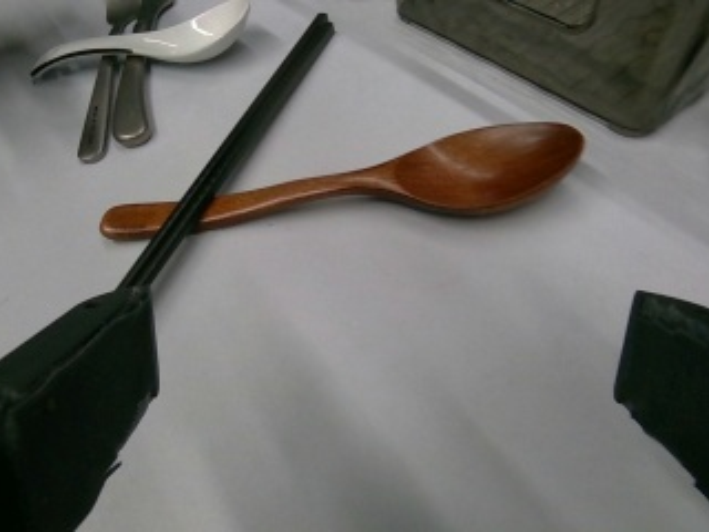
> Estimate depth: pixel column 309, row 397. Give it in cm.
14 cm
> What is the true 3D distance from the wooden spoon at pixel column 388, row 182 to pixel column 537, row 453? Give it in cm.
10 cm
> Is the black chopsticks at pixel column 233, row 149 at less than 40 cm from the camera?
yes
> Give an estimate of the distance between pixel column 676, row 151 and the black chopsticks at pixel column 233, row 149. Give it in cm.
17 cm
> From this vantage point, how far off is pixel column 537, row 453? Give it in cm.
13 cm
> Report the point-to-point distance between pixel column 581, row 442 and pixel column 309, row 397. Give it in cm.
8 cm
